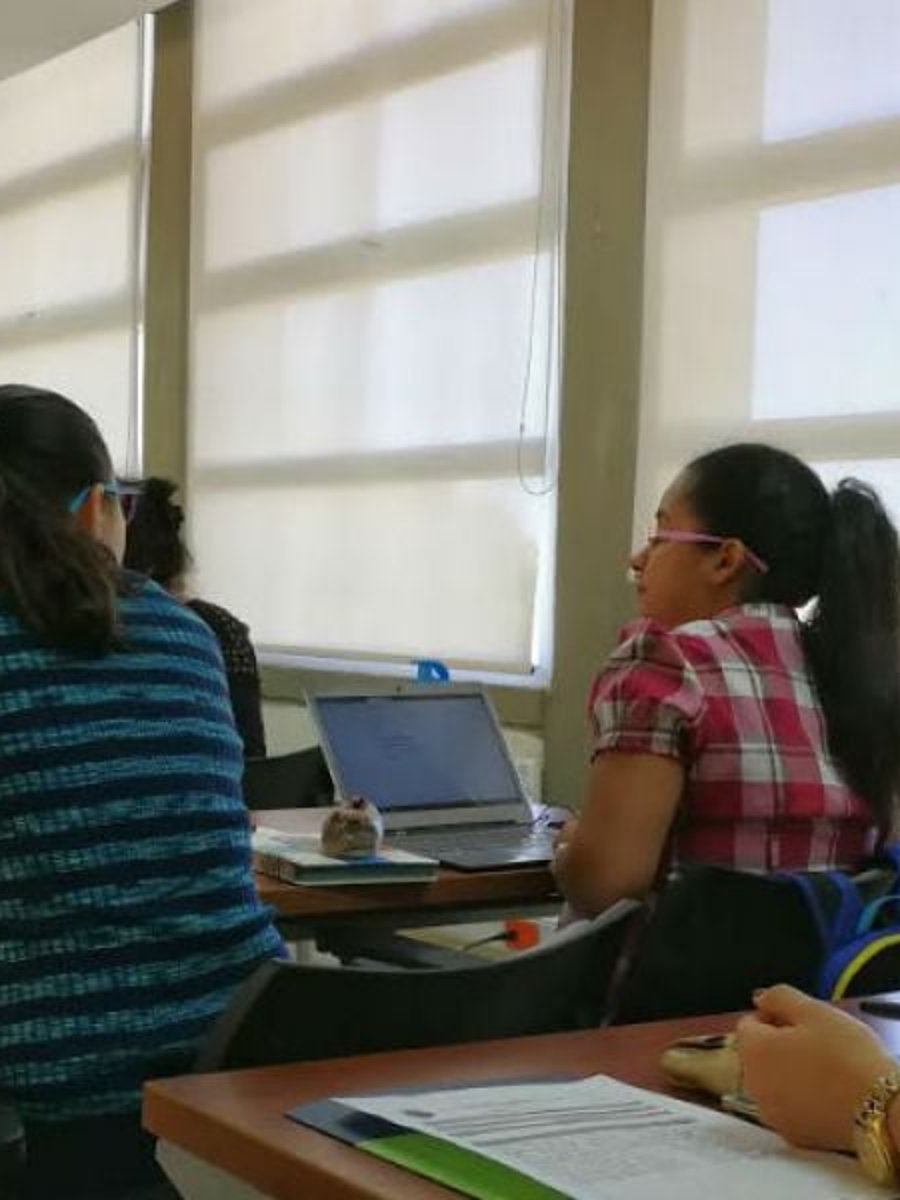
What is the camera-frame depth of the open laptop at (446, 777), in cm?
262.7
